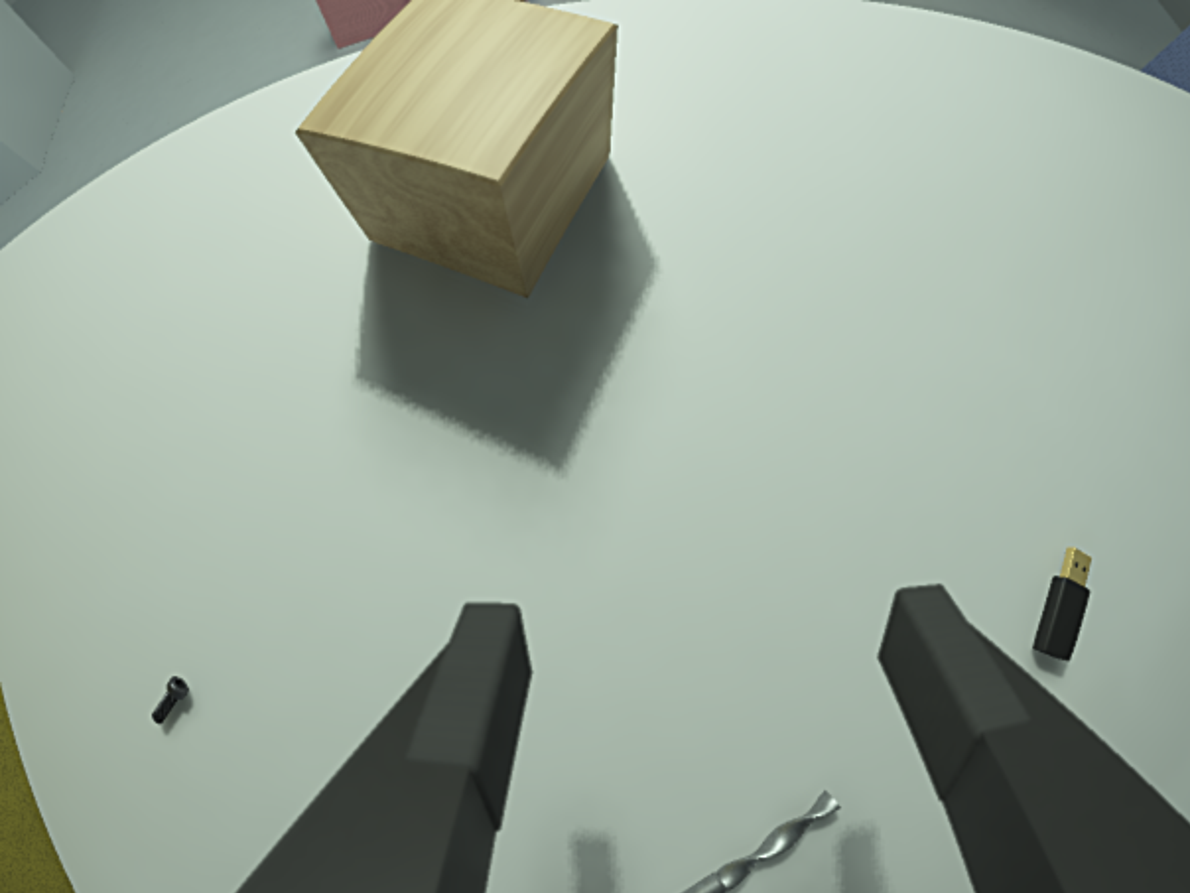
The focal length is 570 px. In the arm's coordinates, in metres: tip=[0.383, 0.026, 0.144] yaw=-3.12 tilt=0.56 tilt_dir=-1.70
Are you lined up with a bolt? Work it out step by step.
Bolt: pixel (170, 698)
Where the gripper would land: (661, 596)
Offset right in the picture: about -0.163 m
Offset up in the picture: about -0.039 m
Picture right, in the arm's axes = (cos(yaw), sin(yaw)) = (cos(-3.12), sin(-3.12)) = (-1.000, -0.022)
Picture up, in the arm's axes = (-sin(yaw), cos(yaw)) = (0.022, -1.000)
Move = offset right * picture right + offset up * picture up = -0.163 * (-1.000, -0.022) + (-0.039) * (0.022, -1.000) = (0.162, 0.043) m
New position = tip + move = (0.383, 0.026) + (0.162, 0.043) = (0.545, 0.069) m
Length of the move = sqrt(0.162^2 + 0.043^2) = 0.168 m
Lined up (within 0.02 m)? 0.168 >= 0.02, so no
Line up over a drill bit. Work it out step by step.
Drill bit: pixel (726, 876)
Where the gripper would land: (661, 596)
Offset right in the picture: about 0.019 m
Offset up in the picture: about -0.090 m
Picture right, in the arm's axes = (cos(yaw), sin(yaw)) = (cos(-3.12), sin(-3.12)) = (-1.000, -0.022)
Picture up, in the arm's axes = (-sin(yaw), cos(yaw)) = (0.022, -1.000)
Move = offset right * picture right + offset up * picture up = 0.019 * (-1.000, -0.022) + (-0.090) * (0.022, -1.000) = (-0.021, 0.090) m
New position = tip + move = (0.383, 0.026) + (-0.021, 0.090) = (0.362, 0.116) m
Length of the move = sqrt((-0.021)^2 + 0.090^2) = 0.092 m
Lined up already (within 0.02 m)? 0.092 >= 0.02, so no
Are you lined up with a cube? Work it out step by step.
Cube: pixel (471, 133)
Where the gripper would land: (661, 596)
Offset right in the picture: about -0.045 m
Offset up in the picture: about 0.103 m
Picture right, in the arm's axes = (cos(yaw), sin(yaw)) = (cos(-3.12), sin(-3.12)) = (-1.000, -0.022)
Picture up, in the arm's axes = (-sin(yaw), cos(yaw)) = (0.022, -1.000)
Move = offset right * picture right + offset up * picture up = -0.045 * (-1.000, -0.022) + 0.103 * (0.022, -1.000) = (0.047, -0.102) m
New position = tip + move = (0.383, 0.026) + (0.047, -0.102) = (0.430, -0.076) m
Length of the move = sqrt(0.047^2 + (-0.102)^2) = 0.112 m
Lined up (within 0.02 m)? 0.112 >= 0.02, so no
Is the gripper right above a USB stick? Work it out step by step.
USB stick: pixel (1064, 608)
Where the gripper would land: (661, 596)
Offset right in the picture: about 0.145 m
Offset up in the picture: about -0.017 m
Picture right, in the arm's axes = (cos(yaw), sin(yaw)) = (cos(-3.12), sin(-3.12)) = (-1.000, -0.022)
Picture up, in the arm's axes = (-sin(yaw), cos(yaw)) = (0.022, -1.000)
Move = offset right * picture right + offset up * picture up = 0.145 * (-1.000, -0.022) + (-0.017) * (0.022, -1.000) = (-0.145, 0.014) m
New position = tip + move = (0.383, 0.026) + (-0.145, 0.014) = (0.238, 0.040) m
Length of the move = sqrt((-0.145)^2 + 0.014^2) = 0.146 m
Lined up (within 0.02 m)? 0.146 >= 0.02, so no
